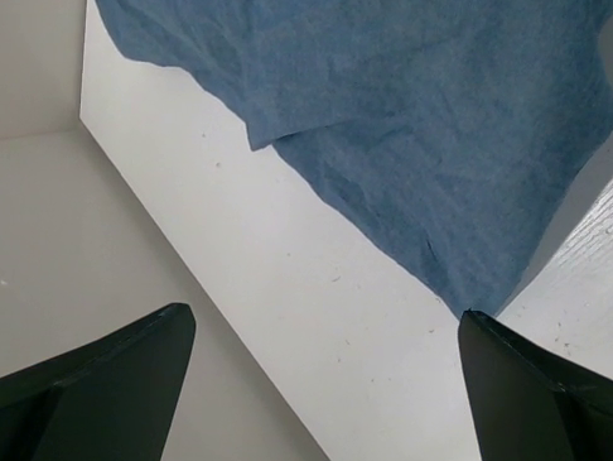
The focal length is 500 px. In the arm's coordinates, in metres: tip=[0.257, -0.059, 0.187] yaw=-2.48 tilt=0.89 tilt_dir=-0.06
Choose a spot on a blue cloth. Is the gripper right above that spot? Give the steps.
Blue cloth: pixel (432, 87)
Spot straight below the gripper: (514, 229)
Error right in the picture: about -0.044 m
Error up in the picture: about 0.064 m
Picture right, in the arm's axes = (cos(yaw), sin(yaw)) = (cos(-2.48), sin(-2.48)) = (-0.789, -0.614)
Picture up, in the arm's axes = (-sin(yaw), cos(yaw)) = (0.614, -0.789)
Move = error right * picture right + error up * picture up = -0.044 * (-0.789, -0.614) + 0.064 * (0.614, -0.789) = (0.074, -0.023) m
New position = tip + move = (0.257, -0.059) + (0.074, -0.023) = (0.331, -0.082) m
Distance to move = sqrt(0.074^2 + (-0.023)^2) = 0.077 m
Lined up (within 0.02 m)? 0.077 >= 0.02, so no
